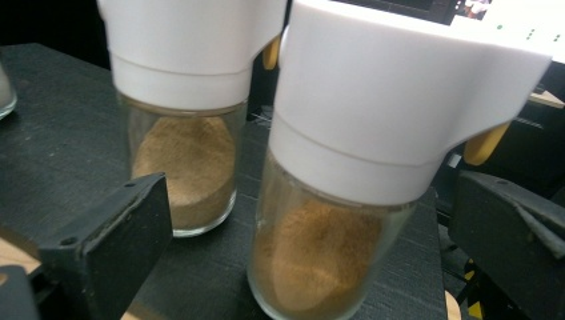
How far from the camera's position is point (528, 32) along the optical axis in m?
1.374

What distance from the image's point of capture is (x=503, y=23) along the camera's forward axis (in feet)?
4.584

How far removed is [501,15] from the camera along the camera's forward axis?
54.57 inches

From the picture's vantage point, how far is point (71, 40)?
112.9cm
